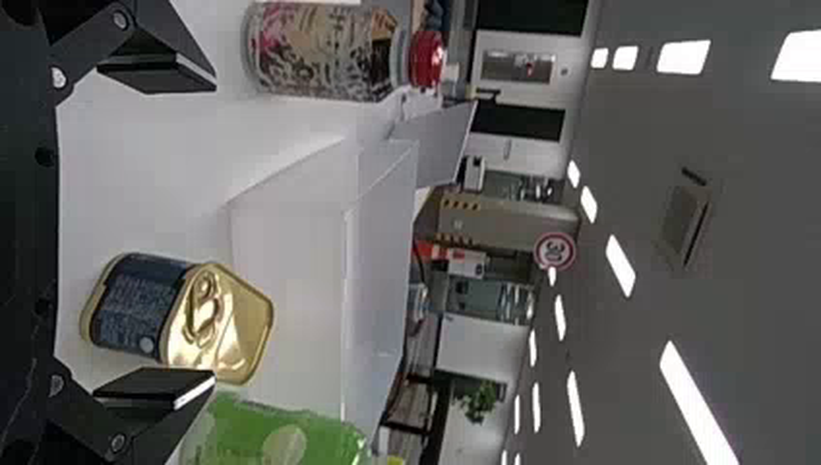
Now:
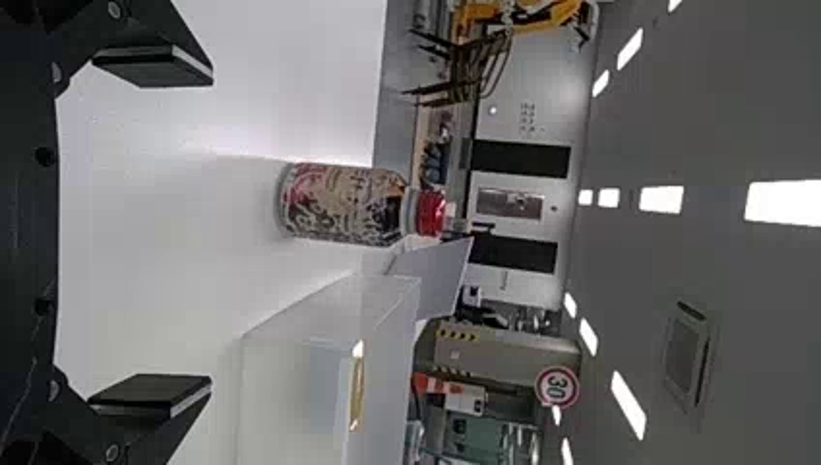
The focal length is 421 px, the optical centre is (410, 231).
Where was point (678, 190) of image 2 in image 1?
[703, 46]
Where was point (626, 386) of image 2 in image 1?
[620, 249]
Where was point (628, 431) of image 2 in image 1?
[617, 289]
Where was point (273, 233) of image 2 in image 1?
[247, 90]
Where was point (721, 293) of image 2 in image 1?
[728, 158]
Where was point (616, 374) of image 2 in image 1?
[612, 239]
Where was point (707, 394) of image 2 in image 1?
[697, 255]
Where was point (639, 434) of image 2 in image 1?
[627, 292]
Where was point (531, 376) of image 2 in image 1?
[530, 242]
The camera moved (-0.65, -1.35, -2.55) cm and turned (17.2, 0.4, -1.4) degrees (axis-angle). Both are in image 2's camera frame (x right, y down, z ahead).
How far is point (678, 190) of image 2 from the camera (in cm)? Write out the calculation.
Match in image 1: (703, 46)
Lens distortion: small
Without the rotation = (703, 46) rotated by (-17.2, -0.4, 1.4) degrees = (679, 190)
Shift in x = 679 - 678 = 1 px, too small to triangulate
Estimated depth ≈ 443.9 cm
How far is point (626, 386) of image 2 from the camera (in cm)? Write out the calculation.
Match in image 1: (620, 249)
Lens distortion: small
Without the rotation = (620, 249) rotated by (-17.2, -0.4, 1.4) degrees = (627, 387)
Shift in x = 627 - 626 = 1 px, too small to triangulate
Estimated depth ≈ 504.9 cm
